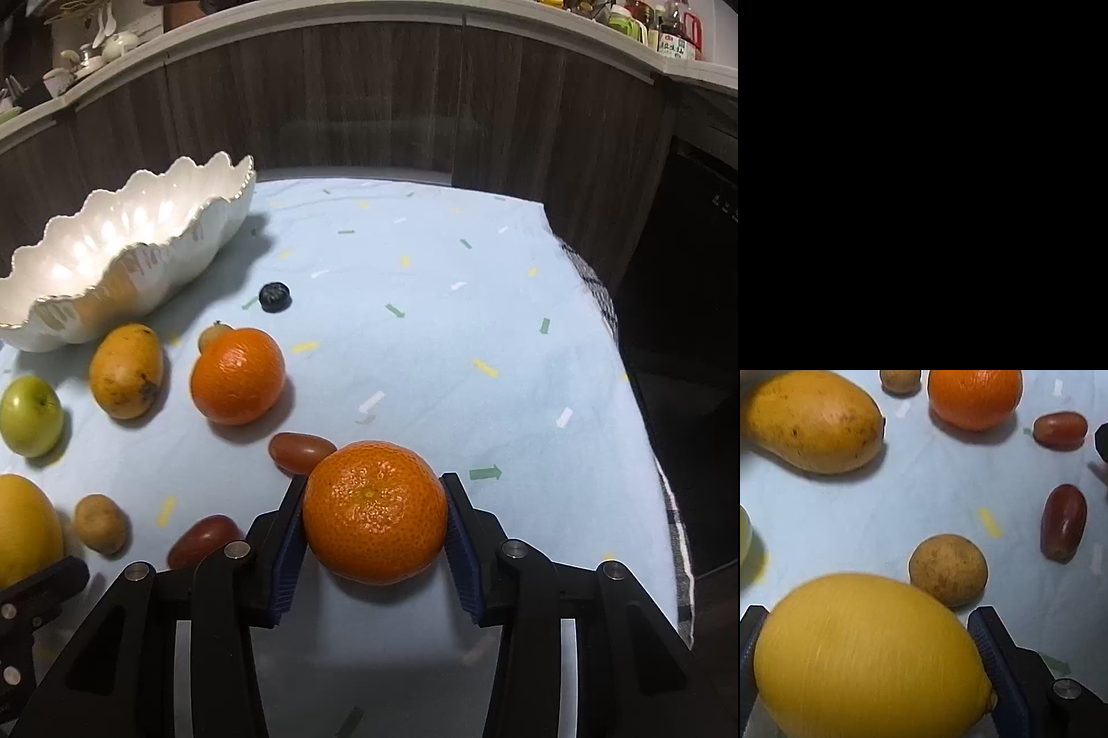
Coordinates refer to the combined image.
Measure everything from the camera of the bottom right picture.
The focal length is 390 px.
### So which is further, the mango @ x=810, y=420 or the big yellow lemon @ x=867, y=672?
The mango.

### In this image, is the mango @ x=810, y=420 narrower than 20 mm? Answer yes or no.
No.

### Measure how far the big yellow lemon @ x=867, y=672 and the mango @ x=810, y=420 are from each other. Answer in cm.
Around 10.9 cm.

